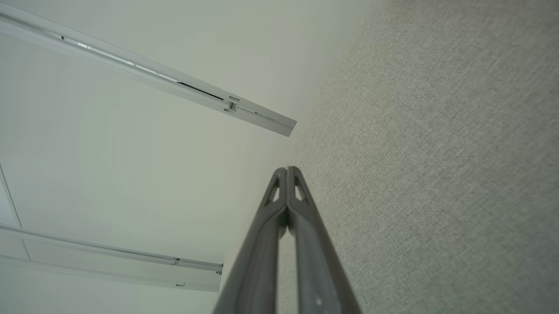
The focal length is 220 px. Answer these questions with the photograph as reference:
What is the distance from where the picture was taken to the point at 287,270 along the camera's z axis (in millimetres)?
281

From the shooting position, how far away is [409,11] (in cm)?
22.1

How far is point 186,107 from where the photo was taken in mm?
716

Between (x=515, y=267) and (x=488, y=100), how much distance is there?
0.317 feet

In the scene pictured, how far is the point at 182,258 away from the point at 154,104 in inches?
37.19

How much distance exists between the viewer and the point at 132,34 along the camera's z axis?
583 mm

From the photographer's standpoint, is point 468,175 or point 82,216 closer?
point 468,175

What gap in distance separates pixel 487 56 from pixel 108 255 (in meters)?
1.519

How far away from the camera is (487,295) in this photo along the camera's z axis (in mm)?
106

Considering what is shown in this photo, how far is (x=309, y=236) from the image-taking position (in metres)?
0.068

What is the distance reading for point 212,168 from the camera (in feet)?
2.880

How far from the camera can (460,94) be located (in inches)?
5.74

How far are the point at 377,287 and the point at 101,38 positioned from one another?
2.713 ft

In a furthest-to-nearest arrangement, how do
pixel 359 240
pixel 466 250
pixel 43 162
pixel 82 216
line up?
pixel 82 216, pixel 43 162, pixel 359 240, pixel 466 250

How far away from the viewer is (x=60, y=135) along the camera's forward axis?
71.7 centimetres

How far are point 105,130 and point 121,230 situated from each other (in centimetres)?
57.8

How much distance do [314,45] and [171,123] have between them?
0.535m

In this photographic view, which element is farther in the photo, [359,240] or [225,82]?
[225,82]

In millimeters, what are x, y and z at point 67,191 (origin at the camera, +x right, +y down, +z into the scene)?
(-868, 147, 847)

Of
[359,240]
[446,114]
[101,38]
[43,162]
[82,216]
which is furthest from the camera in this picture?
[82,216]

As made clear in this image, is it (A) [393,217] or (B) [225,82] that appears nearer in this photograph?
(A) [393,217]

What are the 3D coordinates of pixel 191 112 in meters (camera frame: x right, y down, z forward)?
(-0.298, -0.147, 0.728)

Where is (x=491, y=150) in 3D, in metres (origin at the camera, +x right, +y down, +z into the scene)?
(0.125, -0.003, 0.122)
